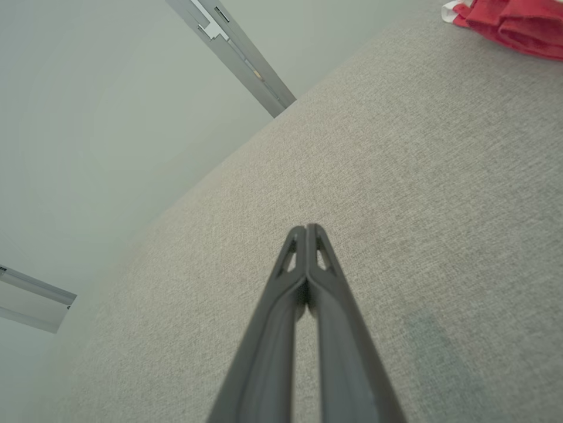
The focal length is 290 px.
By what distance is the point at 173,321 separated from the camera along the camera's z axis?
0.272 meters

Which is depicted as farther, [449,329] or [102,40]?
[102,40]

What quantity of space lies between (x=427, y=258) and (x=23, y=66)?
2.765 feet

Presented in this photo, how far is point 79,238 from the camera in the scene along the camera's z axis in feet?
3.007

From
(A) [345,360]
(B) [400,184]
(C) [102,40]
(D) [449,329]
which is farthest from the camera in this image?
(C) [102,40]

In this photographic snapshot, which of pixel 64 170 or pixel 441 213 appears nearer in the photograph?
pixel 441 213

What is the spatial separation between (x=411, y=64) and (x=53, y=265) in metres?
1.174

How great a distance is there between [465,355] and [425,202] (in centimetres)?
8.3

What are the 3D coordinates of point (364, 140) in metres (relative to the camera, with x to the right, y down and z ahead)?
(0.068, -0.058, 0.233)

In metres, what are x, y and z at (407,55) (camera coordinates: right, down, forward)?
(0.121, -0.149, 0.267)

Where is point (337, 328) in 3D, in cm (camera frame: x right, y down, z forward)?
(1.3, 2.6, 6.5)

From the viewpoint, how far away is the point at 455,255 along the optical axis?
142mm

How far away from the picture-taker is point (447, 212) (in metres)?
0.155

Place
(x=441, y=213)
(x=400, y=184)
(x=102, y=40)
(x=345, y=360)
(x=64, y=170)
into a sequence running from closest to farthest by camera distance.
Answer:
(x=345, y=360) < (x=441, y=213) < (x=400, y=184) < (x=102, y=40) < (x=64, y=170)

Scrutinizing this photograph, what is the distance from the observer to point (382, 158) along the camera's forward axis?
208mm

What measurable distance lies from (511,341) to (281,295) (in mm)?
108

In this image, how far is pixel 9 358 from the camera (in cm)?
84.2

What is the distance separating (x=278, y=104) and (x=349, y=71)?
410mm

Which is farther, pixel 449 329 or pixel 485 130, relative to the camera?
pixel 485 130

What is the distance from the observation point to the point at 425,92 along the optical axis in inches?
8.61

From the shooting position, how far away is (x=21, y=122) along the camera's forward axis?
2.227ft

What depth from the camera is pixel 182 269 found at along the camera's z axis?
1.036ft

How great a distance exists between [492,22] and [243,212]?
24.8 centimetres
